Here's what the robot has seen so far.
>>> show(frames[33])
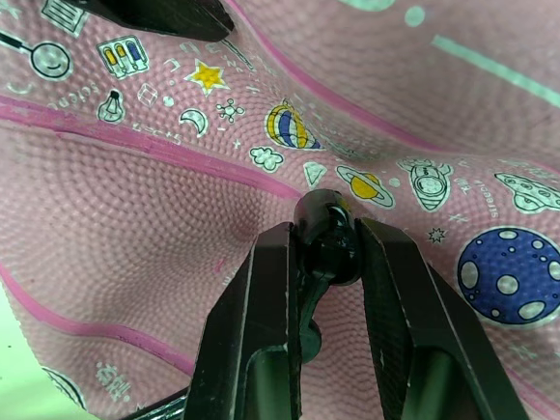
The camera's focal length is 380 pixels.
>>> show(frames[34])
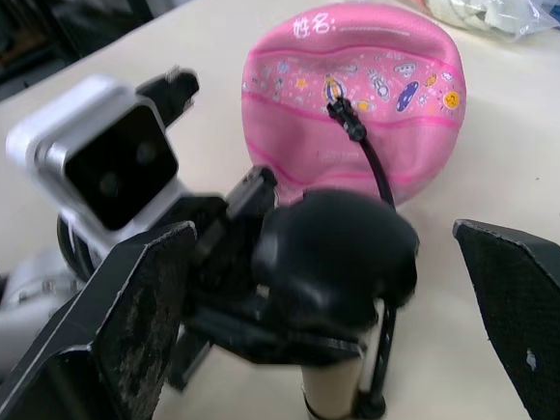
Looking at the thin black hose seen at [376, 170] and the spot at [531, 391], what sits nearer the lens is the spot at [531, 391].
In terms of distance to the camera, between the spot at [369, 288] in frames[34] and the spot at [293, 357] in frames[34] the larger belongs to the spot at [293, 357] in frames[34].
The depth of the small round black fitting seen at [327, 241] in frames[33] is 8.8 cm.
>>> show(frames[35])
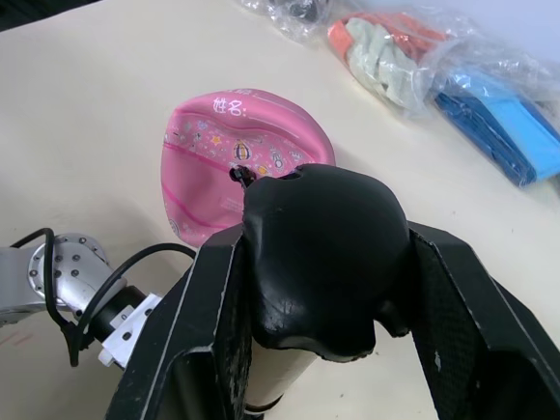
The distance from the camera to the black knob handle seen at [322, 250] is 7.5 cm.
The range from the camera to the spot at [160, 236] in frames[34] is 8.2 cm.
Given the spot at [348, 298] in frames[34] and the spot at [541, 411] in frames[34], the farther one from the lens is the spot at [348, 298] in frames[34].
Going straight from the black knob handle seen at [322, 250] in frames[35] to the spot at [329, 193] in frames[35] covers 1.5 cm.
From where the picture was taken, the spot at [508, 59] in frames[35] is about 63.3 cm away.
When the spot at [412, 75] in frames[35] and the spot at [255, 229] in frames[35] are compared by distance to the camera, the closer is the spot at [255, 229] in frames[35].
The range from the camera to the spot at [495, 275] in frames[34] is 8.2 cm.
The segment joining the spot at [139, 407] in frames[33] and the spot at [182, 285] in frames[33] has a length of 3.3 cm.
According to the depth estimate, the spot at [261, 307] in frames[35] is 7.2 cm from the camera.
